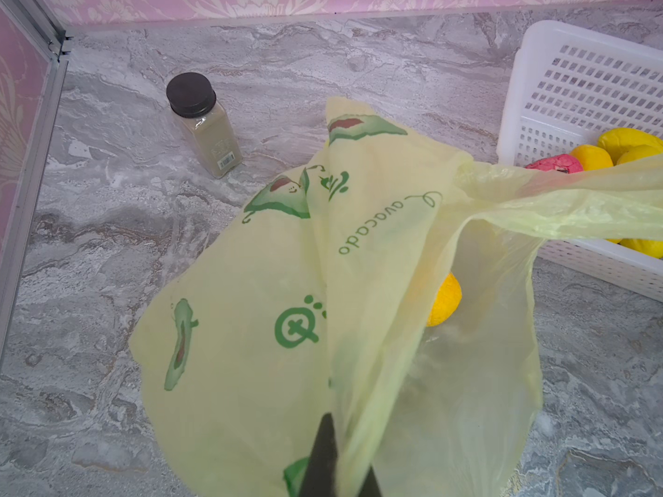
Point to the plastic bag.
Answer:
(260, 275)

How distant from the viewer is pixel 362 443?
0.248ft

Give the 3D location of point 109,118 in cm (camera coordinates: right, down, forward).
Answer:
(-29.1, -16.0, 42.3)

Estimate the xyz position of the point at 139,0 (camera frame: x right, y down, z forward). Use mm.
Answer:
(-292, -354, 488)

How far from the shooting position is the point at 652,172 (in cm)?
14.9

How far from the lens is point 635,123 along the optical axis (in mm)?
405

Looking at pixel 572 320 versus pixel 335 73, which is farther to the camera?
pixel 335 73

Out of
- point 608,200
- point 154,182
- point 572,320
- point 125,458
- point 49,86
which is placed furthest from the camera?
point 49,86

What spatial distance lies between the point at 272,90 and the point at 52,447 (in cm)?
44.2

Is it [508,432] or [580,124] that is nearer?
[508,432]

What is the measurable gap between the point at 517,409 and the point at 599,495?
0.100 metres

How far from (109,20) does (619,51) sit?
0.715 metres

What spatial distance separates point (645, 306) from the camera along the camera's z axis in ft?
1.148

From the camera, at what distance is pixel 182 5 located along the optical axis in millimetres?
500

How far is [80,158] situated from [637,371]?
2.237 feet

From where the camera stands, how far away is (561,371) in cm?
32.3

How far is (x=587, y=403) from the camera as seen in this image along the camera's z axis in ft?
1.026

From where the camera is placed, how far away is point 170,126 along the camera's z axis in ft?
1.383
